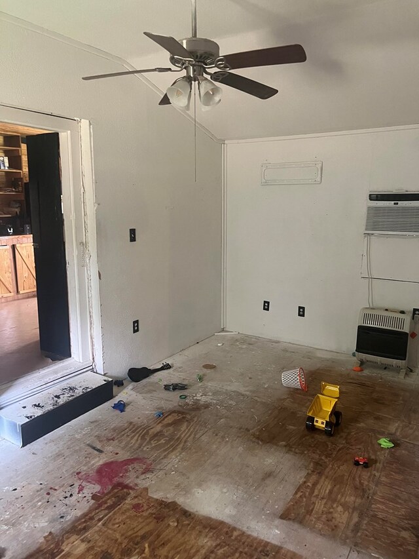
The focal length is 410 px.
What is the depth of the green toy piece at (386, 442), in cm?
254.3
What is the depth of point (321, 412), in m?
2.715
